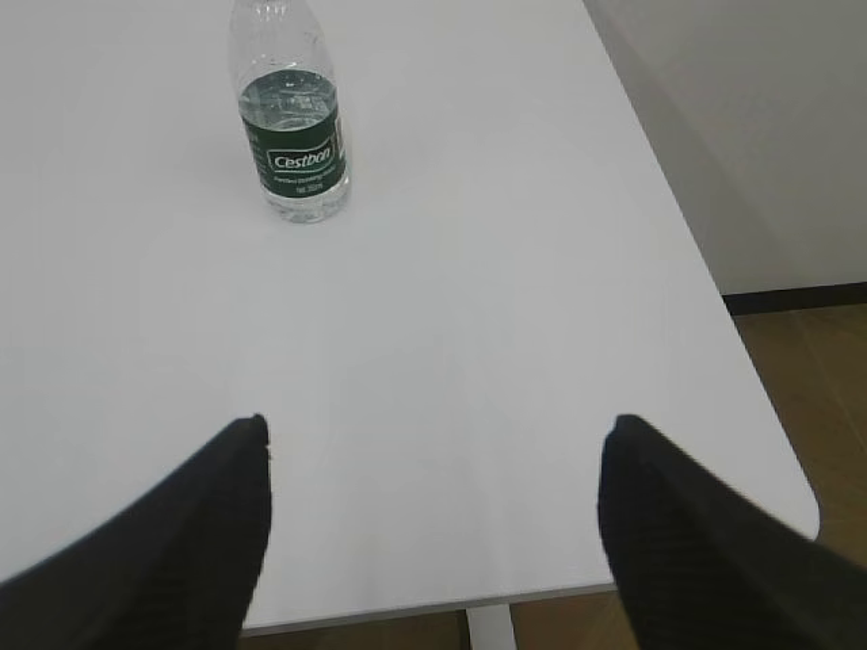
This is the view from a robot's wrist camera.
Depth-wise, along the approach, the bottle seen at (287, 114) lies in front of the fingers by 0.285 m.
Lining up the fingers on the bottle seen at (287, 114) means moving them 0.074 m to the left and 0.013 m up.
